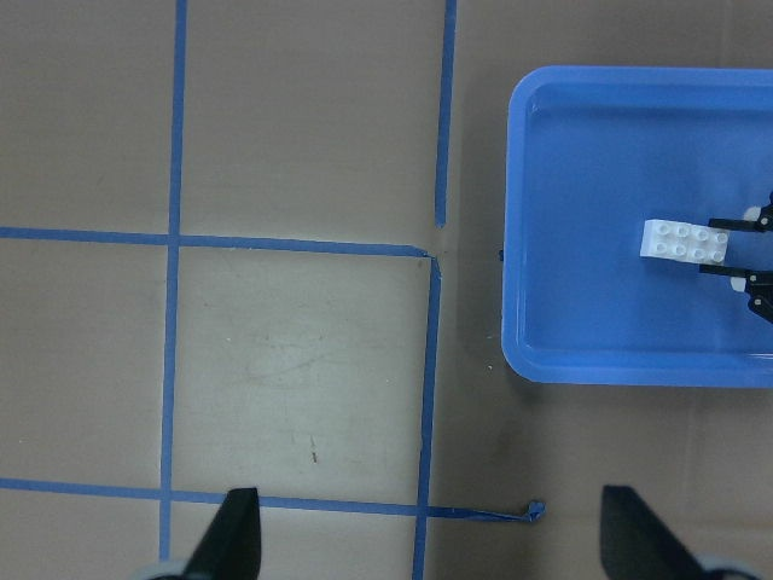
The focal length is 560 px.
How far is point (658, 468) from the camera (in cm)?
51.2
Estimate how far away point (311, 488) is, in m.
0.52
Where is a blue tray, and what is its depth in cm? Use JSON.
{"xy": [616, 148], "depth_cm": 49.6}
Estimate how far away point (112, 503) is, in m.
0.53
